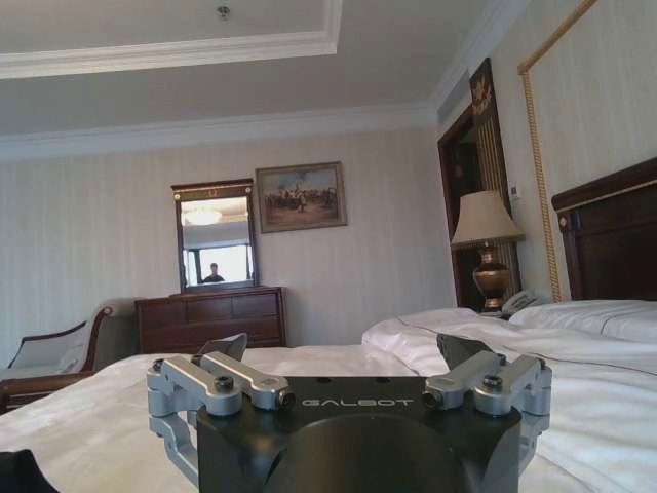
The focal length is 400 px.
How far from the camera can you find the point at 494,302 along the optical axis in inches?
93.71

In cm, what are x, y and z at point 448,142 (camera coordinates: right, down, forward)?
(110.7, -95.3, 355.4)

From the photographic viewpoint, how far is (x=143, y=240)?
3.646 m

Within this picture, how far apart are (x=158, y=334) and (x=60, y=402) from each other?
87.11 inches

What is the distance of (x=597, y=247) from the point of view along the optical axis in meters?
1.757

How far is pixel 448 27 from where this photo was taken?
269.4cm

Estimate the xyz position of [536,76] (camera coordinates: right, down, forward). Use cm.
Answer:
(115.5, -93.9, 215.7)

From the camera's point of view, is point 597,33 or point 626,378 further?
point 597,33

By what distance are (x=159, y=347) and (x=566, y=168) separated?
2.977m

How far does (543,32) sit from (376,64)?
1.272 metres

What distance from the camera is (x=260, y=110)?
3.622 metres

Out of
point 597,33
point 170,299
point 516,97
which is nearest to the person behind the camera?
point 597,33

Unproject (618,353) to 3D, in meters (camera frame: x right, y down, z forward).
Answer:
(0.476, 0.168, 0.642)

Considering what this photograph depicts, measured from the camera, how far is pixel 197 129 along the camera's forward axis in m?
3.754

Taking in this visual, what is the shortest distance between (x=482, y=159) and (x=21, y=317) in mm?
4080

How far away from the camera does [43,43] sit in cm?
261.7

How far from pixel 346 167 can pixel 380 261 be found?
0.929 m

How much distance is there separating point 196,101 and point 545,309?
3001 millimetres

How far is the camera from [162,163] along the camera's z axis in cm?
371.7

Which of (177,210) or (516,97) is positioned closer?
(516,97)

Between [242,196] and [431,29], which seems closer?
[431,29]

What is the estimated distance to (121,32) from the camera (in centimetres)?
258.7

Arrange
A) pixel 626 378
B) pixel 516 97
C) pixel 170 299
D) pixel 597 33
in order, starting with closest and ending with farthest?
pixel 626 378 → pixel 597 33 → pixel 516 97 → pixel 170 299
